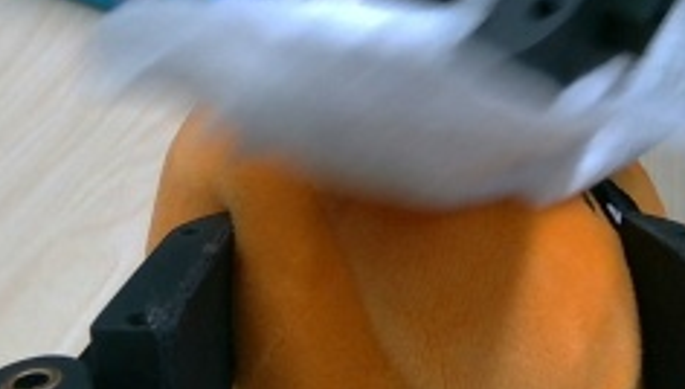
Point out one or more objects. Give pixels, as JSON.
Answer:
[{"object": "wipe", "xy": [384, 111]}]

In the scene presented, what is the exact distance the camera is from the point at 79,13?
342 mm

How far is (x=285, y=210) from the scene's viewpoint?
0.08 metres

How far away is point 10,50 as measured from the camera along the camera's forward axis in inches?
12.49

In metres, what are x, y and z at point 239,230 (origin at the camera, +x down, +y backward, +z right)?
(0.005, -0.085, -0.014)

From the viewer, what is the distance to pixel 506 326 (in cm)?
6.9

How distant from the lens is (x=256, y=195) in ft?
0.28

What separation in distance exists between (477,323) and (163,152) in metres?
0.21

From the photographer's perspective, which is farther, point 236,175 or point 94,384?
point 236,175

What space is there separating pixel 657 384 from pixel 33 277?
0.20 metres

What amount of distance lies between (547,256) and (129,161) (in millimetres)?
217

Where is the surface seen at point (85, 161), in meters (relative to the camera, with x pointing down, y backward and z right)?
(-0.013, -0.258, -0.103)

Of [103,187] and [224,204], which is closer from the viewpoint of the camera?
[224,204]

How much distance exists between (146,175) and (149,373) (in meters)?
0.20

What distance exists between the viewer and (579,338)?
7.0 cm

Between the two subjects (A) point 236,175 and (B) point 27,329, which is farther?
(B) point 27,329

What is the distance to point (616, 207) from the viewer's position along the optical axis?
0.09 metres

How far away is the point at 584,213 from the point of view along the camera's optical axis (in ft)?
0.25
